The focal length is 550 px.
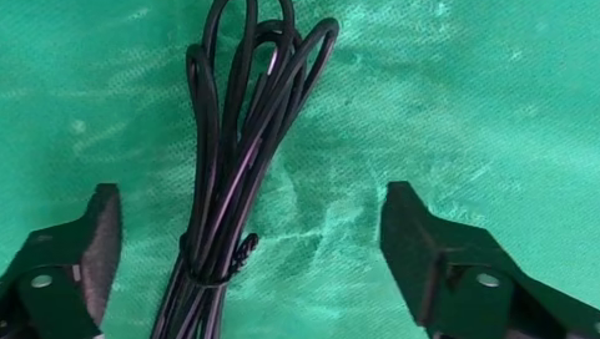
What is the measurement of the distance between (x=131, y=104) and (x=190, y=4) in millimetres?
35

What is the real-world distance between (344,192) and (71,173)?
89 mm

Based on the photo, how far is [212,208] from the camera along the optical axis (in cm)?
15.9

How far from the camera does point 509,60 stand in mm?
188

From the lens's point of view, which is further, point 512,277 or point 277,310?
point 277,310

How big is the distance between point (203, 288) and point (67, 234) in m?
0.06

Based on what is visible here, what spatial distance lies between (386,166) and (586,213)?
0.08 metres

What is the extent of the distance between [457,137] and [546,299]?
3.29 inches

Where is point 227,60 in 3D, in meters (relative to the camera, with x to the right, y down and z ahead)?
(-0.023, -0.033, 0.167)

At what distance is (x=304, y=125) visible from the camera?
0.18 metres

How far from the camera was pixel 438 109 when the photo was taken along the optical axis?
18.7 centimetres

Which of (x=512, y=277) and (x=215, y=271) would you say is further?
(x=215, y=271)

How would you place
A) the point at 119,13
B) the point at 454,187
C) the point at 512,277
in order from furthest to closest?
the point at 454,187
the point at 119,13
the point at 512,277

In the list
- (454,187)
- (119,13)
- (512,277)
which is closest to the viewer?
(512,277)

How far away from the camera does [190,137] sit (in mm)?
170

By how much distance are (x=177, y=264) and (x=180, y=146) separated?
0.04 metres

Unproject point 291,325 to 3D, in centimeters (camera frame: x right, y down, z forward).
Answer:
(-0.4, 5.7, 19.7)

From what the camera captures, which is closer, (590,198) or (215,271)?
(215,271)

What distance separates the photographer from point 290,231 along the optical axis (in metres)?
0.18

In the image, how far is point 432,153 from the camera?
0.19 metres

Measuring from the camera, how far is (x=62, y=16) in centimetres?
15.1

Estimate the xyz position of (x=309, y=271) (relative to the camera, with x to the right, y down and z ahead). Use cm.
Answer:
(0.3, 3.5, 19.1)

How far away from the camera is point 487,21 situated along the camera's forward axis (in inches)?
7.20
